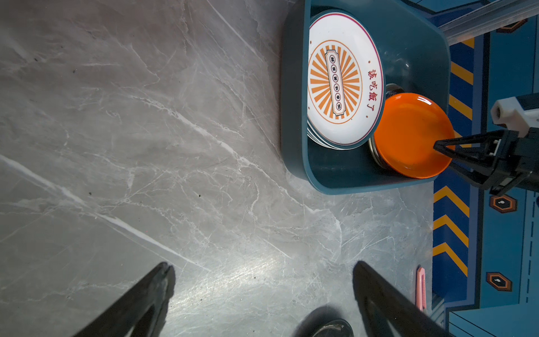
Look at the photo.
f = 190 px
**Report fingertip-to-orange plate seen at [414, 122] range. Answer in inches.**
16 inches

